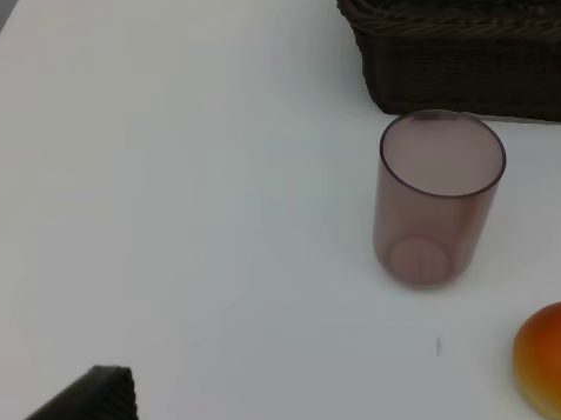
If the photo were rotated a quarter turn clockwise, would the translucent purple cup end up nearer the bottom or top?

Bottom

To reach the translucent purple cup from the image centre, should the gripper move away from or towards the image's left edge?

Away from

